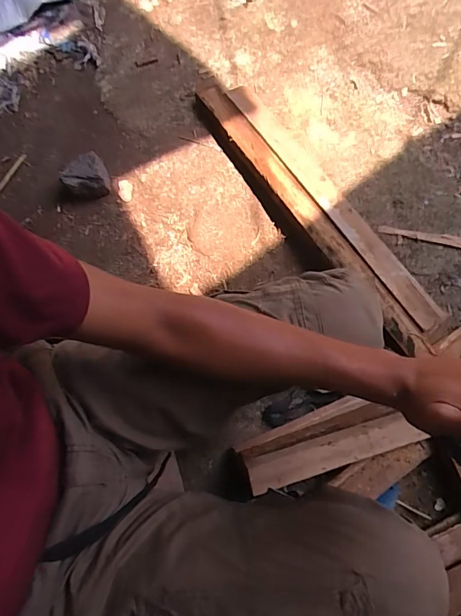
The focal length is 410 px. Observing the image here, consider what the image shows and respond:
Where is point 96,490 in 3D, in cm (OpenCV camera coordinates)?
(-14.0, 19.0, 43.2)

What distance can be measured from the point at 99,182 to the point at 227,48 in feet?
1.69

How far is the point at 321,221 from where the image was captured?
0.92m

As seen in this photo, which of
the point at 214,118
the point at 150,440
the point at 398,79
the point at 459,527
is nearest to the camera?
the point at 150,440

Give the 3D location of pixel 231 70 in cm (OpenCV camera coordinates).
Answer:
(0.2, -61.5, 107.1)

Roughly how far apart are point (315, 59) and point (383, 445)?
0.97 meters

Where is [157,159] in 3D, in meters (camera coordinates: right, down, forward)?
(-0.180, -0.365, 1.013)

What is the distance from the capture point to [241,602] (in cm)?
38.6

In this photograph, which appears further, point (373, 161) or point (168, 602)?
point (373, 161)

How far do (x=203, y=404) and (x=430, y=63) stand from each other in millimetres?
1165

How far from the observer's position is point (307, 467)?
763 millimetres

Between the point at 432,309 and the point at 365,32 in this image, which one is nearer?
the point at 432,309

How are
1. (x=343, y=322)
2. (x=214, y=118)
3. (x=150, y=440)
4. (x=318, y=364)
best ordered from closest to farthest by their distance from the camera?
(x=318, y=364)
(x=343, y=322)
(x=150, y=440)
(x=214, y=118)

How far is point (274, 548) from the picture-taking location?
0.41m

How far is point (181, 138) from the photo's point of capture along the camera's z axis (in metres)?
1.03

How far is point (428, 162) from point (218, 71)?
592 mm

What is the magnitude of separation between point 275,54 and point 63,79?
1.828 ft

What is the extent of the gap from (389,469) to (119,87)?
1.10m

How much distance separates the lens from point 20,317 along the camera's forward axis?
31.1 centimetres

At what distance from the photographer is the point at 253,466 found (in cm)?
77.5

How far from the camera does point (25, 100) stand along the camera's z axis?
3.403ft

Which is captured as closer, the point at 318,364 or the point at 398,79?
the point at 318,364

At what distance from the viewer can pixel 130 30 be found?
109.3 cm
